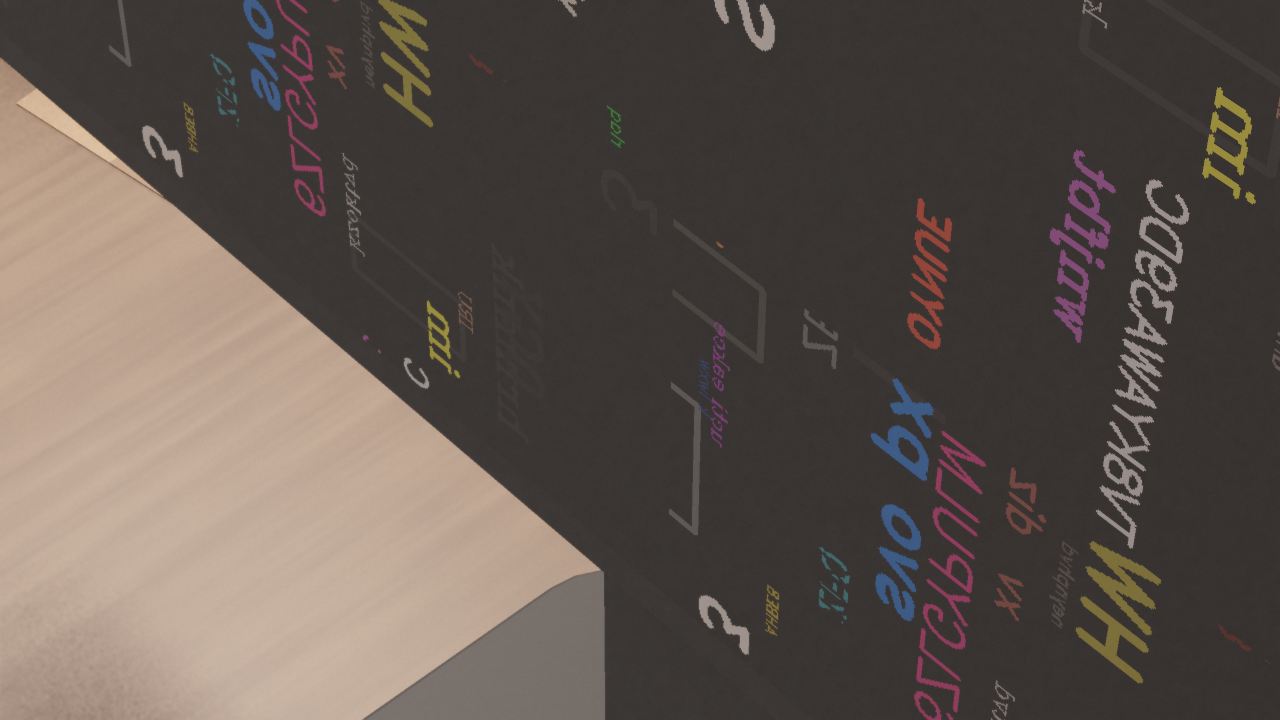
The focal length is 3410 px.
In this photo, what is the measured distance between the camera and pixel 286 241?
2.531ft

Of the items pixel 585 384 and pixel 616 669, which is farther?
pixel 616 669

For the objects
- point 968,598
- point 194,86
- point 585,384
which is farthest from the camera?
point 194,86

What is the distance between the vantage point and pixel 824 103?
0.576 meters

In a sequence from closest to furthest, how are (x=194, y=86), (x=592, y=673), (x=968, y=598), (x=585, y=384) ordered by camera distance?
1. (x=968, y=598)
2. (x=585, y=384)
3. (x=194, y=86)
4. (x=592, y=673)

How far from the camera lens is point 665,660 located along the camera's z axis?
75.6 cm

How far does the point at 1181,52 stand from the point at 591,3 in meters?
0.150

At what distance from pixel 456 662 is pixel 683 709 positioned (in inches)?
5.73

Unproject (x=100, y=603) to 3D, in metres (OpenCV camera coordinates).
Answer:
(-0.146, 0.066, 0.921)

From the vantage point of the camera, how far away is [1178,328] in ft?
1.749

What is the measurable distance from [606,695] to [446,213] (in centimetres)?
14.1

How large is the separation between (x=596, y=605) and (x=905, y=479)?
0.299 meters

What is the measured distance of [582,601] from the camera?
910 mm

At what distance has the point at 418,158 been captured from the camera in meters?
0.701

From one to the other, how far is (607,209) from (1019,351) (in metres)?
0.111

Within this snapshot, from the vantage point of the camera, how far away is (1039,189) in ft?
1.779

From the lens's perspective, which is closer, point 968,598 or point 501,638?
point 968,598

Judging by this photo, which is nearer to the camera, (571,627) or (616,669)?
(616,669)

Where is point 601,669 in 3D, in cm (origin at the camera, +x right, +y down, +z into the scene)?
(-1.0, 8.1, 89.4)

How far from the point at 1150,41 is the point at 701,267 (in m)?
0.151

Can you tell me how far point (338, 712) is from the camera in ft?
2.942

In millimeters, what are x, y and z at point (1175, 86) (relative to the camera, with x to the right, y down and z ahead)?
(79, -40, 503)

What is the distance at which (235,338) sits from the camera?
989 millimetres
